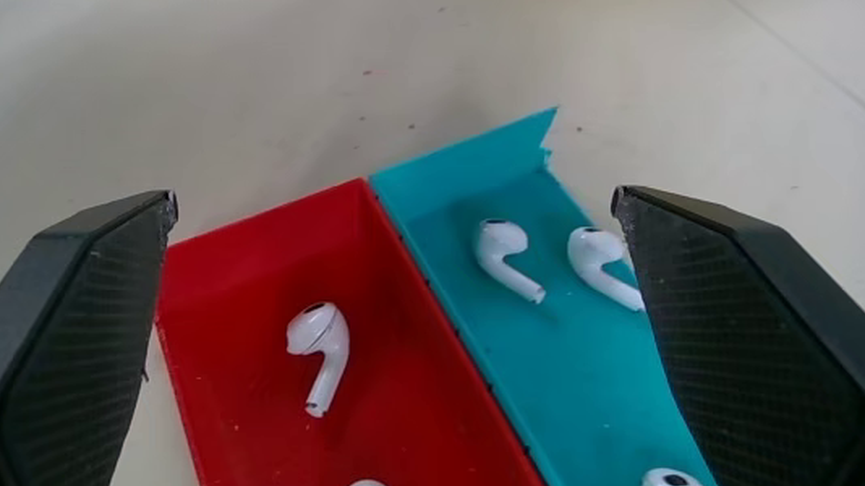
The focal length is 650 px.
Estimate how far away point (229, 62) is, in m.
0.29
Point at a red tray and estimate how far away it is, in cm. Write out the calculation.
Location: (413, 423)
Edge pixels: (195, 462), (470, 362)
Size in the image = √((470 - 195)² + (462 - 362)²) = 293 px
Physical size ≈ 8.1 cm
Distance = focal length × physical size / size in the image = 650 × 8.1 / 293 = 18.0 cm
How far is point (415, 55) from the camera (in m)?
0.30
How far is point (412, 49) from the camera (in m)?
0.30
